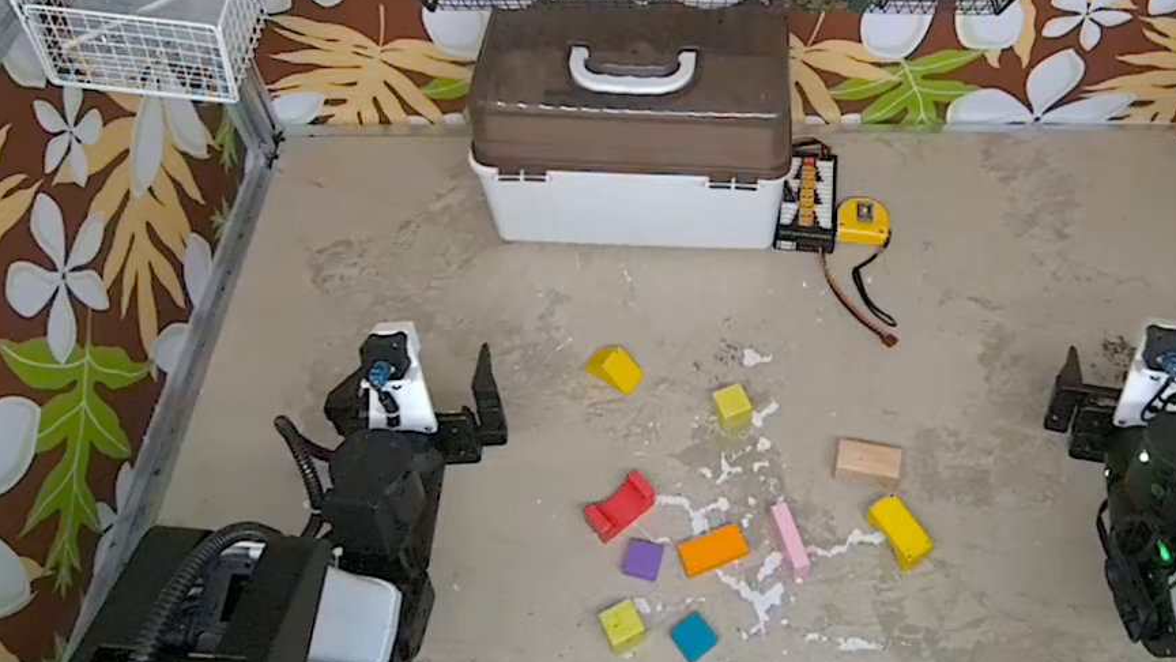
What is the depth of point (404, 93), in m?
1.225
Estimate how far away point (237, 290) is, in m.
1.092
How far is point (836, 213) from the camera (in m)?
1.126
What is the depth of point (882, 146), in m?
1.219
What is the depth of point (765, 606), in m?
0.872
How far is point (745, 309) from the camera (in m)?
1.068
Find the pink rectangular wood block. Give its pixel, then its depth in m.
(794, 556), 0.876 m
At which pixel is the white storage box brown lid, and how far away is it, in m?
(618, 125), 0.960 m
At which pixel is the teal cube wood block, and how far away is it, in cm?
(693, 636), 85.5 cm
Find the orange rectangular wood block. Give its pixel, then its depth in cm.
(717, 548), 89.8 cm
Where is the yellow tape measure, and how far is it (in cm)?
(867, 222), 111.1 cm
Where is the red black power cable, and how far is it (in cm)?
(878, 315), 105.6 cm
